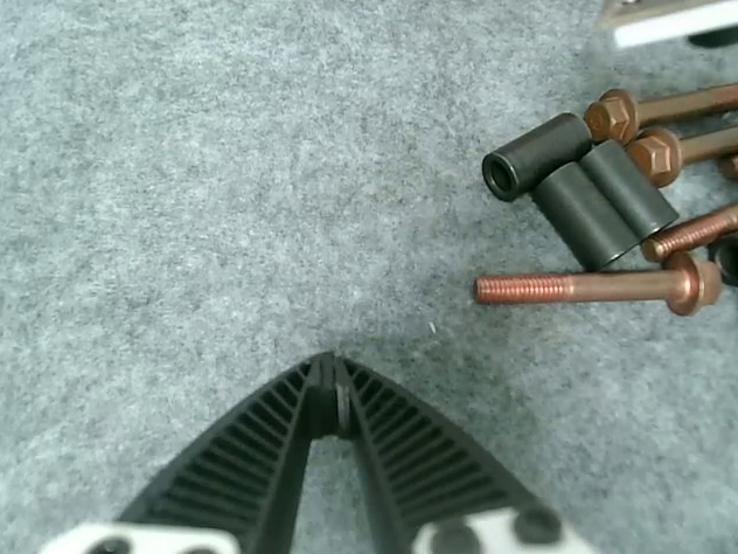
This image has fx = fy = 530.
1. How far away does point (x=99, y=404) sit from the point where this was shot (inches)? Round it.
6 in
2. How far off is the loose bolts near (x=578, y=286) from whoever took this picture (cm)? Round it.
17 cm
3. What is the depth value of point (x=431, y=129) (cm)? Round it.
19 cm
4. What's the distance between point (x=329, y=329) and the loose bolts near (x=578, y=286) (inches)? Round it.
3 in
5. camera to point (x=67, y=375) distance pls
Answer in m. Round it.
0.16 m
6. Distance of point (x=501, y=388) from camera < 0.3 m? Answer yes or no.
yes
